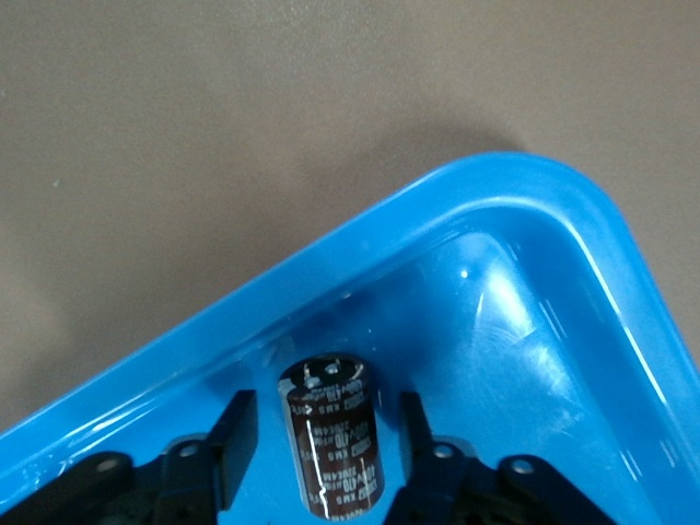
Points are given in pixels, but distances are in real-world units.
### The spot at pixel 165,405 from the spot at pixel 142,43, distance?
About 126 millimetres

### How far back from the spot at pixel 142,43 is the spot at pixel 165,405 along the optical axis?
About 27 millimetres

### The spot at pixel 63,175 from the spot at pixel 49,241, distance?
About 25 millimetres

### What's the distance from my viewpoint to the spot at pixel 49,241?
About 152 millimetres

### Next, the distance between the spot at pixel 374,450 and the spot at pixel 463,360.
About 42 millimetres

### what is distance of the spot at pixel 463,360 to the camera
About 147 millimetres

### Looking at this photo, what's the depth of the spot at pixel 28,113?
About 141 millimetres

